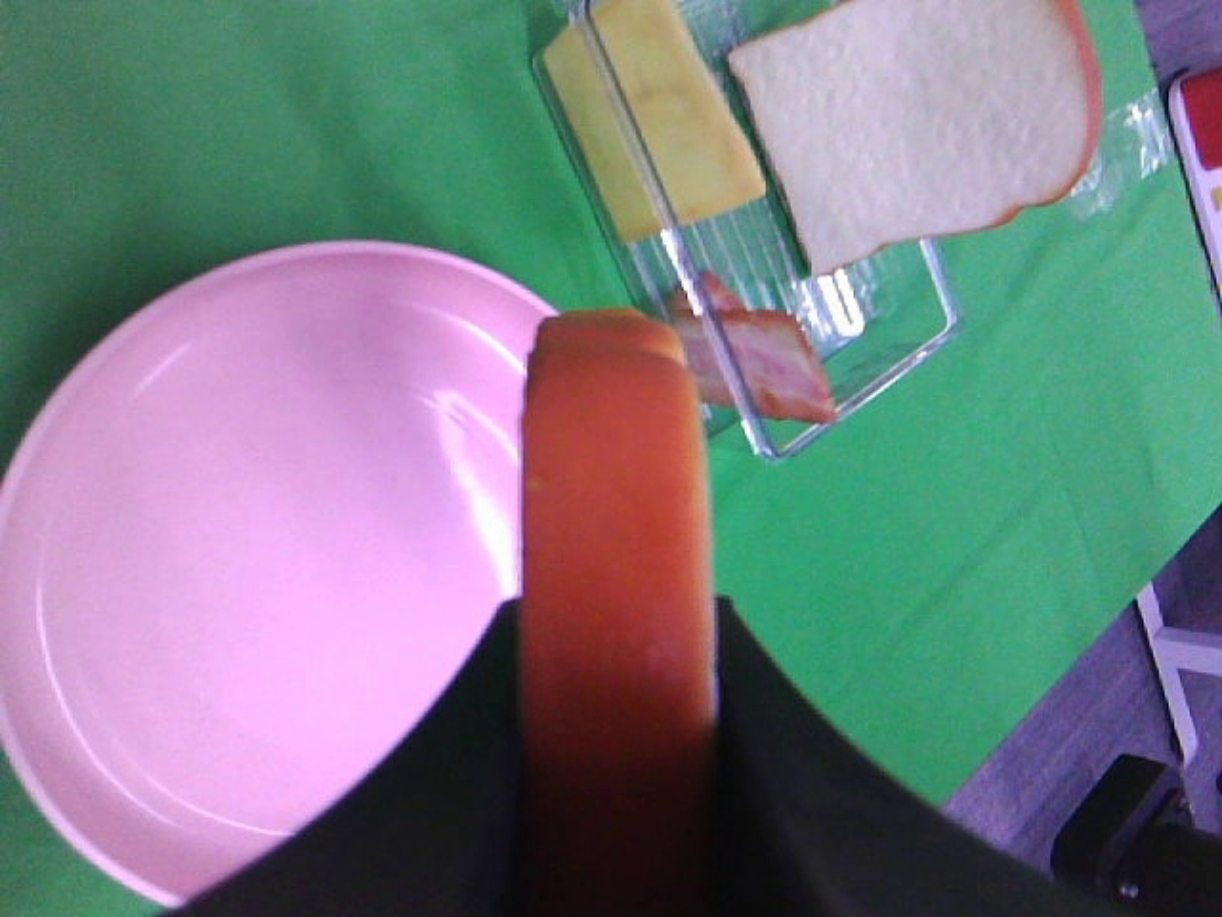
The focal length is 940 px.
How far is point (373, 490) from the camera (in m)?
0.31
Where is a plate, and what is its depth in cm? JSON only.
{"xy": [260, 497], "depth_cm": 29.1}
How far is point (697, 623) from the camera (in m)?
0.09
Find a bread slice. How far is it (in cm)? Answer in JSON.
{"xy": [913, 119], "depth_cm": 37.4}
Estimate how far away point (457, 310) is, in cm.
31.9
